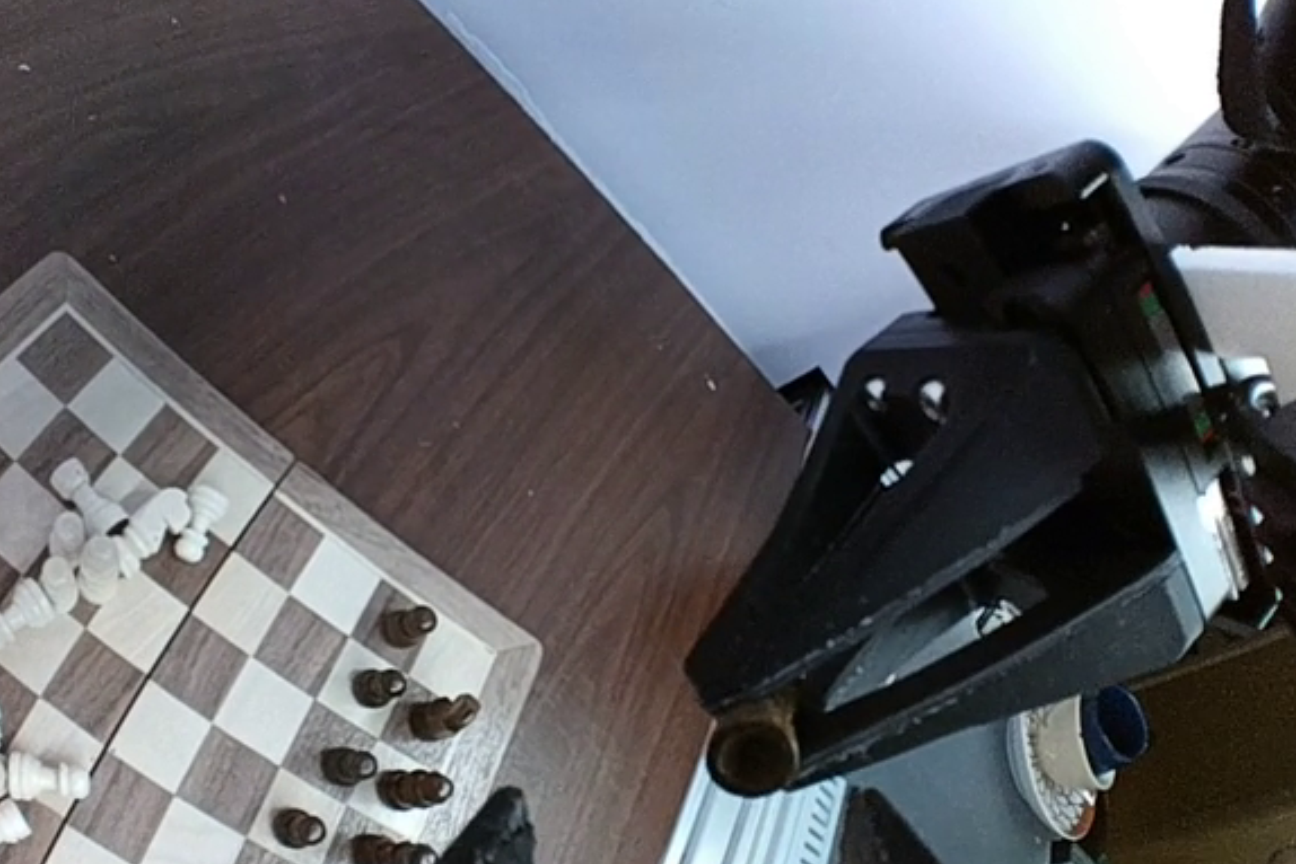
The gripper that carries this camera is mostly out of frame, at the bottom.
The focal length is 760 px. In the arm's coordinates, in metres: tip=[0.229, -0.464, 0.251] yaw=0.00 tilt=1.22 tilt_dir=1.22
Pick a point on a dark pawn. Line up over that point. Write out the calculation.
Dark pawn: pixel (439, 720)
Going straight down, the gripper lands at: (284, 848)
Error right in the image ≈ 0.046 m
Error up in the image ≈ 0.060 m
Image right, in the arm's axes = (cos(yaw), sin(yaw)) = (cos(0.00), sin(0.00)) = (1.000, 0.000)
Image up, in the arm's axes = (-sin(yaw), cos(yaw)) = (0.000, 1.000)
Move = error right × image right + error up × image up = 0.046 × (1.000, 0.000) + 0.060 × (0.000, 1.000) = (0.046, 0.060) m
Target = tip + move = (0.229, -0.464) + (0.046, 0.060) = (0.275, -0.404) m
Distance to move = √(0.046² + 0.060²) = 0.076 m
Lined up before the move (within 0.02 m)? 0.076 ≥ 0.02, so no
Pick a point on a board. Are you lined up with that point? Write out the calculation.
Board: pixel (197, 691)
Going straight down, the gripper lands at: (284, 848)
Error right in the image ≈ -0.043 m
Error up in the image ≈ 0.047 m
Image right, in the arm's axes = (cos(yaw), sin(yaw)) = (cos(0.00), sin(0.00)) = (1.000, 0.000)
Image up, in the arm's axes = (-sin(yaw), cos(yaw)) = (0.000, 1.000)
Move = error right × image right + error up × image up = -0.043 × (1.000, 0.000) + 0.047 × (0.000, 1.000) = (-0.043, 0.047) m
Target = tip + move = (0.229, -0.464) + (-0.043, 0.047) = (0.186, -0.417) m
Distance to move = √((-0.043)² + 0.047²) = 0.064 m
Lined up (within 0.02 m)? 0.064 ≥ 0.02, so no
